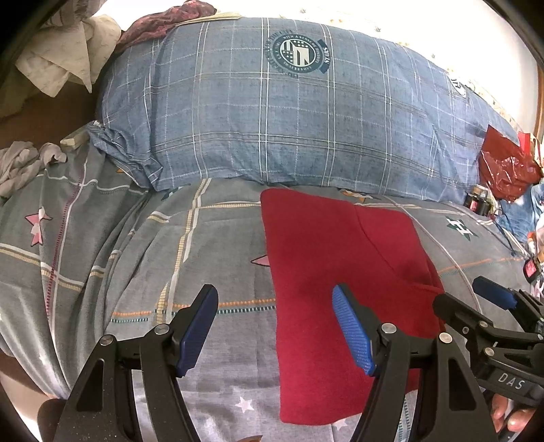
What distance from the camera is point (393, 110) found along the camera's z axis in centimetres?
41.9

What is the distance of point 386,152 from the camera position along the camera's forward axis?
456 millimetres

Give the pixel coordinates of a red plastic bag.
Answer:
[507, 167]

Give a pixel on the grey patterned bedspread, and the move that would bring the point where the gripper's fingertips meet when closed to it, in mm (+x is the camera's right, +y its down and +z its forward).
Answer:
(170,255), offset (-143, 2, 148)

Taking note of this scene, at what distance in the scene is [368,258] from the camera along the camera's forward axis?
0.676 feet

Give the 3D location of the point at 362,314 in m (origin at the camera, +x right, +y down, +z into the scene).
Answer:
(0.042, 0.039, 0.086)

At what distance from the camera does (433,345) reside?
59mm

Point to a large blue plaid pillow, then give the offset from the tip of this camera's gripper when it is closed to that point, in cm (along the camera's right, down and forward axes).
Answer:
[289, 112], offset (4.0, -29.4, 29.5)

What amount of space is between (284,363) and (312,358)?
0.086 ft

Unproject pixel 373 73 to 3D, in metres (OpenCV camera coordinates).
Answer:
(0.257, -0.392, 0.385)

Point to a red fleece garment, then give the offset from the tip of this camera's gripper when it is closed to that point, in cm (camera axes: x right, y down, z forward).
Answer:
(340, 272), offset (6.5, 0.6, 6.2)

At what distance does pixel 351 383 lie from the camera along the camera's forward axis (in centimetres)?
11.3

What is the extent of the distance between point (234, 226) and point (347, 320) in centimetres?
27.1

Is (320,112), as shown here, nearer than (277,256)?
No

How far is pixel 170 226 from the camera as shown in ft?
1.068

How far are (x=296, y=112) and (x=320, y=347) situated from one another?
17.80 inches

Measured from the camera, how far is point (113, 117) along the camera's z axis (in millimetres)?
368

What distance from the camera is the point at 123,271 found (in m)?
0.244

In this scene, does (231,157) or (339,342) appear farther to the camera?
(231,157)

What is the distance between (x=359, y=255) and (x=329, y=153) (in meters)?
0.323

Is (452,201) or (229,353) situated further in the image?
(452,201)
